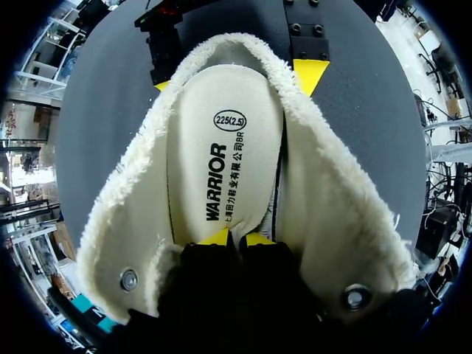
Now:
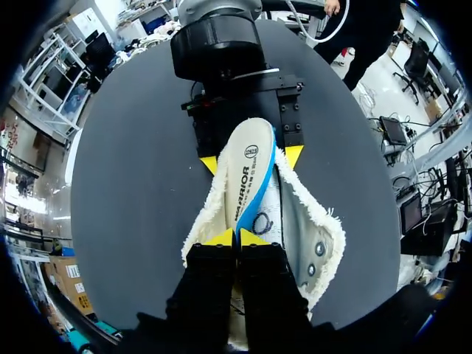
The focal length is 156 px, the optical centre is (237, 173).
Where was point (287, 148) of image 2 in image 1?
[297, 61]
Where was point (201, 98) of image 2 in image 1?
[158, 5]
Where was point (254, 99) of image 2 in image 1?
[253, 13]
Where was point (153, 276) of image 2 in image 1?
hidden
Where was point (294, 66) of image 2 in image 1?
out of view
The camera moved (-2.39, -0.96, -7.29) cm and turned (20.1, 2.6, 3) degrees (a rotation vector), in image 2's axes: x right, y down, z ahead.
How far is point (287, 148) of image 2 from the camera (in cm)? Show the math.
Same point in image 1: (297, 61)
Lens distortion: too large to triangulate
Depth by eye: about 14.8 cm
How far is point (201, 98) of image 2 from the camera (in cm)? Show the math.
Same point in image 1: (158, 5)
Lens distortion: too large to triangulate
Depth by eye: about 15.2 cm
